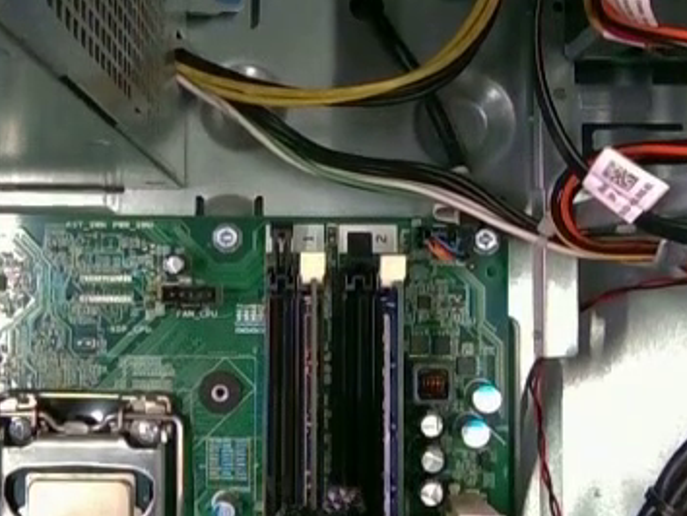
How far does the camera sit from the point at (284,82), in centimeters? 23.0
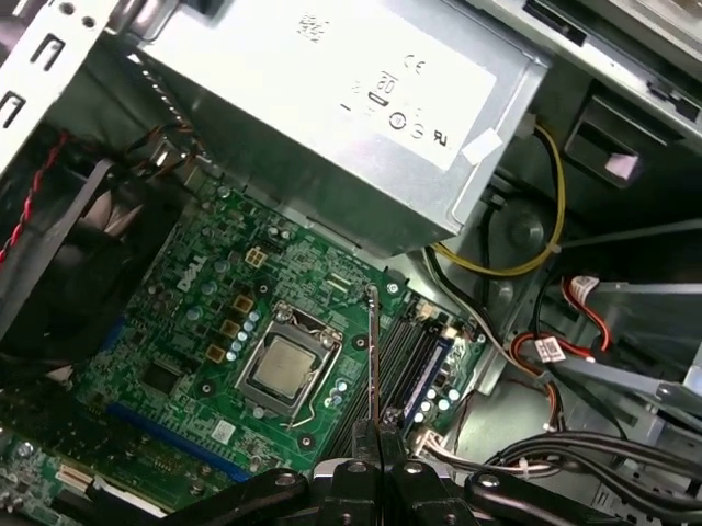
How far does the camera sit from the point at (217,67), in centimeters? 15.5
